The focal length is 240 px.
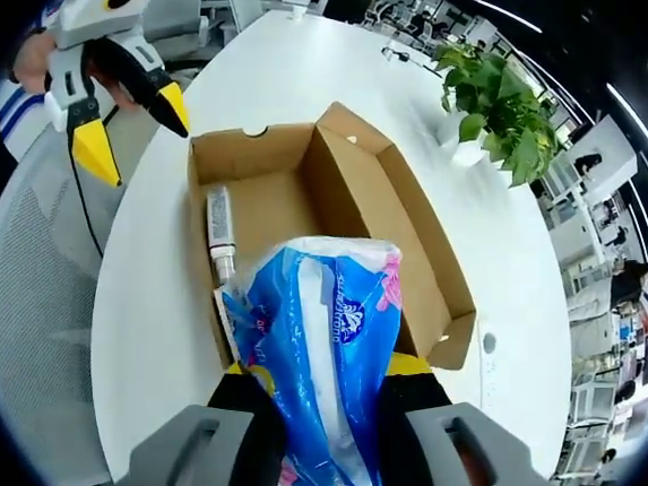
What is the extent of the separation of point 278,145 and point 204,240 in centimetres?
14.5

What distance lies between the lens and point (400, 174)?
35.4 centimetres

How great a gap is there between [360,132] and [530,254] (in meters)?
0.576

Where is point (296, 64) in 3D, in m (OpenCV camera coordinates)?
(-0.076, -0.484, 0.513)

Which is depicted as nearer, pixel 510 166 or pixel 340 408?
pixel 340 408

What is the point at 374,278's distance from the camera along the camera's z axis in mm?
95

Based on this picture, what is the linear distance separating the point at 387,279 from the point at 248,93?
0.482 m

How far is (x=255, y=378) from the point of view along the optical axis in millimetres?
73

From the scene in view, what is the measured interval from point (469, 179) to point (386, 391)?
58.7cm

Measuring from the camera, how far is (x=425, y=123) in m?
0.549

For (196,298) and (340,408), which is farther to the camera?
(196,298)

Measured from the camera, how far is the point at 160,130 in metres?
0.310

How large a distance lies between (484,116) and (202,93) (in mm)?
556

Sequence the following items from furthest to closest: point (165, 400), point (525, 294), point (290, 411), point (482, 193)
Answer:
point (482, 193) → point (525, 294) → point (165, 400) → point (290, 411)

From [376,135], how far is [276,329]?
33.7 cm

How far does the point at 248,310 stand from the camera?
0.287ft

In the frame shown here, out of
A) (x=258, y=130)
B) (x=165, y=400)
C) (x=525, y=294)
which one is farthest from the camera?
(x=525, y=294)

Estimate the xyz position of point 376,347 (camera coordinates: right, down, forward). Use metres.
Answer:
(0.019, 0.038, 0.079)

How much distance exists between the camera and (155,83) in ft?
0.389

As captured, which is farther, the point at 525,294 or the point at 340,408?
the point at 525,294

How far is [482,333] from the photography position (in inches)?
12.67

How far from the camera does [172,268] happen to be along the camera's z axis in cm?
23.8

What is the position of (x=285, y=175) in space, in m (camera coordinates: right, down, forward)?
(-0.055, -0.097, 0.331)
